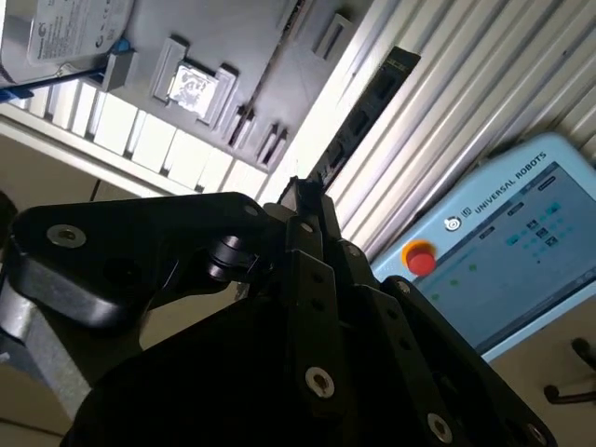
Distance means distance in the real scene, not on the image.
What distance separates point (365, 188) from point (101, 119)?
27.6 centimetres

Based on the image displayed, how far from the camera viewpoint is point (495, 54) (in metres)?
0.327

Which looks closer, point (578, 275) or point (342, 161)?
point (342, 161)

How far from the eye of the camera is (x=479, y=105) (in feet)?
1.148

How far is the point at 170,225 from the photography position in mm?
88

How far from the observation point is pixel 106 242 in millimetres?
75

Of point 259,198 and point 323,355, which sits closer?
point 323,355

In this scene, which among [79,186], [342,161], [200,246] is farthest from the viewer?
[79,186]

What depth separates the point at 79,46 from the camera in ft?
0.836

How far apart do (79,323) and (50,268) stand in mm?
11

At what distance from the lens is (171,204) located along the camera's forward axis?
95 mm

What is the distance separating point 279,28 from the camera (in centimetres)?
31.1

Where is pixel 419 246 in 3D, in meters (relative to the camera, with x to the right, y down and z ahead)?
(0.130, 0.025, 0.390)

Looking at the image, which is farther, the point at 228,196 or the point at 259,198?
the point at 259,198

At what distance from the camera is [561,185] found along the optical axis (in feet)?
1.182

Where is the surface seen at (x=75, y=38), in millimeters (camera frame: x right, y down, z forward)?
(-149, -124, 246)

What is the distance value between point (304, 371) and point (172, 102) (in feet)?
1.077

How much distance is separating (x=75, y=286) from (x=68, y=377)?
16mm

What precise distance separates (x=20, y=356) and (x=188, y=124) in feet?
0.995

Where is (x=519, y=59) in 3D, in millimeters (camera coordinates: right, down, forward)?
(200, -148, 329)

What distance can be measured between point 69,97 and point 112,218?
0.341m

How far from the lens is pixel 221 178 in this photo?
39.0cm

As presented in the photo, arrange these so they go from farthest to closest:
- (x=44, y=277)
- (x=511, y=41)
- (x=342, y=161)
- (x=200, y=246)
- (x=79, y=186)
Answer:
1. (x=79, y=186)
2. (x=511, y=41)
3. (x=342, y=161)
4. (x=200, y=246)
5. (x=44, y=277)
